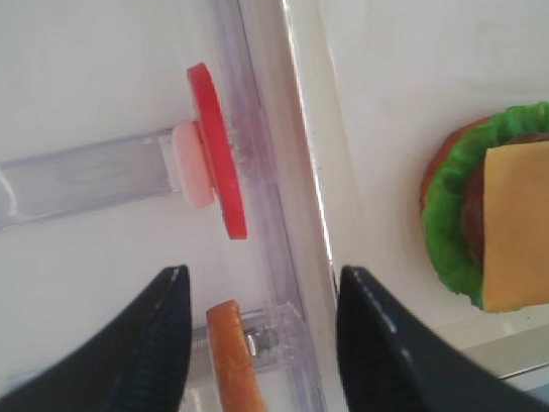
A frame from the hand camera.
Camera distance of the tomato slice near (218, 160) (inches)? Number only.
7
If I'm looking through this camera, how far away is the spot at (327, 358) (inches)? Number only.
12
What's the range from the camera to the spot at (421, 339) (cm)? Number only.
9
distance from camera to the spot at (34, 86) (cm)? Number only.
24
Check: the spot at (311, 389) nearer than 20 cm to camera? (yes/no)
no
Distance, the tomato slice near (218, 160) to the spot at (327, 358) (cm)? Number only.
18
